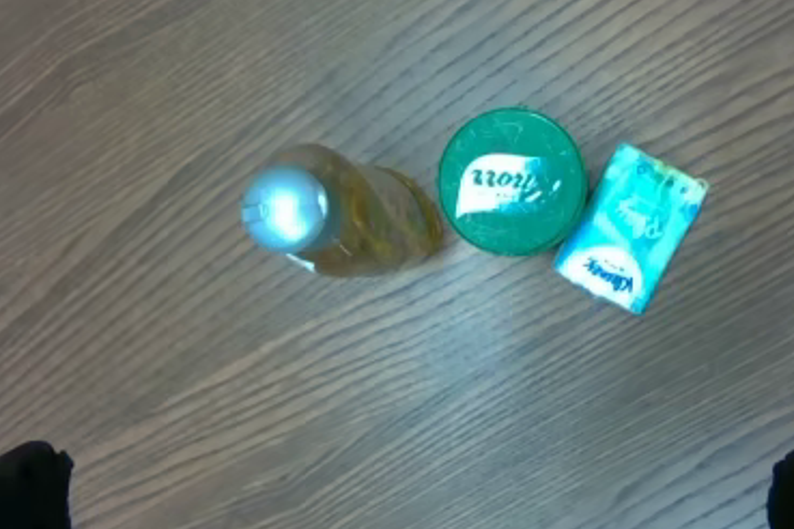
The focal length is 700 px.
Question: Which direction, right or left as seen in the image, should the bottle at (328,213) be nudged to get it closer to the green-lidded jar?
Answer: right

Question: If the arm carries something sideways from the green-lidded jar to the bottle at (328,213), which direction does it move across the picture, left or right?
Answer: left

